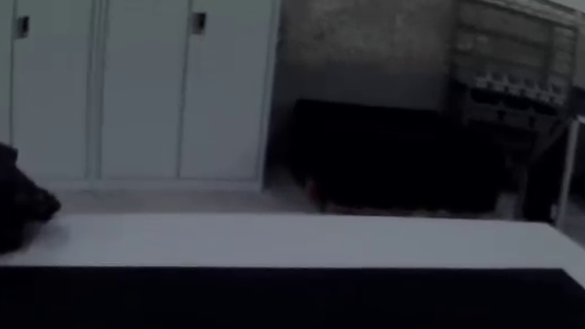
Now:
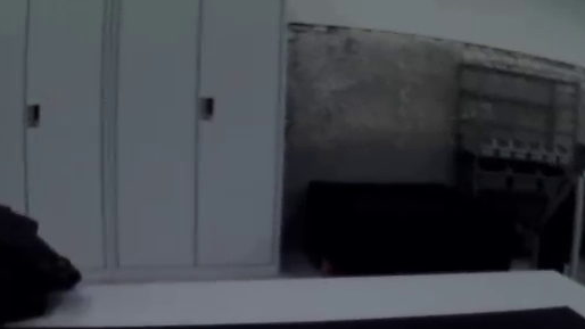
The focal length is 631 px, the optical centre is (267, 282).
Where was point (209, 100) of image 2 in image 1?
[202, 15]
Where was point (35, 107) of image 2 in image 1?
[24, 20]
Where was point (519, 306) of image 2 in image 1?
[513, 263]
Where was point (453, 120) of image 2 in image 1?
[448, 49]
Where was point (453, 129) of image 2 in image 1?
[447, 58]
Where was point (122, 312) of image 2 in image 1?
[101, 247]
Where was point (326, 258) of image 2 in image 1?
[311, 178]
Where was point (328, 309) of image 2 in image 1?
[316, 252]
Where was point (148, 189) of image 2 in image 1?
[134, 101]
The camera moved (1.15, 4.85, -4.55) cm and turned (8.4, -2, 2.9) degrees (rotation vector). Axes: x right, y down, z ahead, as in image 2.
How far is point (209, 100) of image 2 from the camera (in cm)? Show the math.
Match in image 1: (202, 15)
Lens distortion: too large to triangulate
Estimated depth ≈ 333.1 cm
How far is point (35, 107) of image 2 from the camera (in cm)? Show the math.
Match in image 1: (24, 20)
Lens distortion: too large to triangulate
Estimated depth ≈ 321.0 cm
